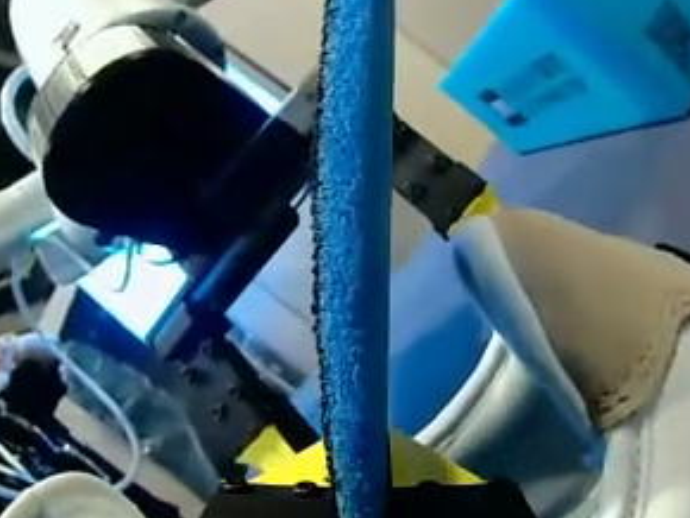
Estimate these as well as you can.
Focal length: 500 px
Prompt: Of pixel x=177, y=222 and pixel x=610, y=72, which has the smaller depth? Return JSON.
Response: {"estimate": "pixel x=177, y=222"}

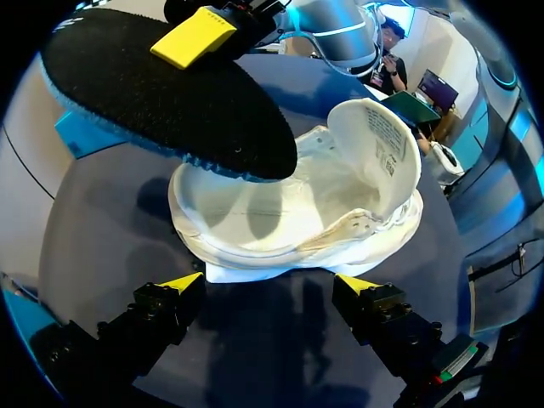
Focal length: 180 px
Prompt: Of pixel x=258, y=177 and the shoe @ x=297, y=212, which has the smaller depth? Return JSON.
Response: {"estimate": "pixel x=258, y=177"}

